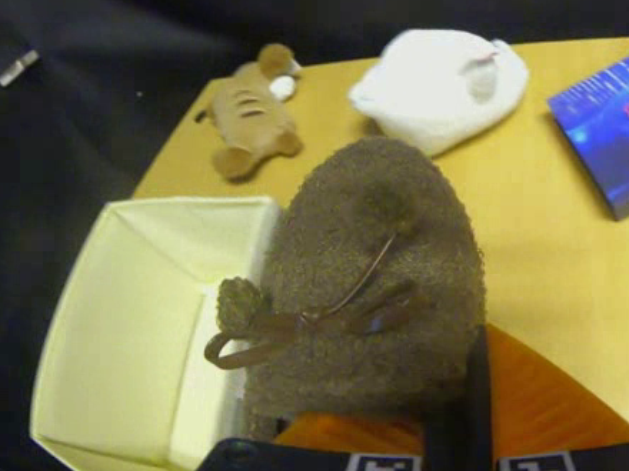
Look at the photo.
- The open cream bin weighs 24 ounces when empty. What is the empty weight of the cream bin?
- 24 ounces
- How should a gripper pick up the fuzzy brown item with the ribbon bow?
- Grip the fuzzy body gently and avoid pulling on the ribbon or the dangling cord.
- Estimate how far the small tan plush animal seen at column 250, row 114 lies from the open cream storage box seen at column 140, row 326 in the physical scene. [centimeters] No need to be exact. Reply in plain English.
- About 34 cm, straight-line.
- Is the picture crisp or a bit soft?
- A bit soft and blurry
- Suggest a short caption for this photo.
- Gripper with a fuzzy brown item beside a bin
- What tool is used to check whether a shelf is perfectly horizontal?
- A spirit level
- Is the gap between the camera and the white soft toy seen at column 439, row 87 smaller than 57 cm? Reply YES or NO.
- YES
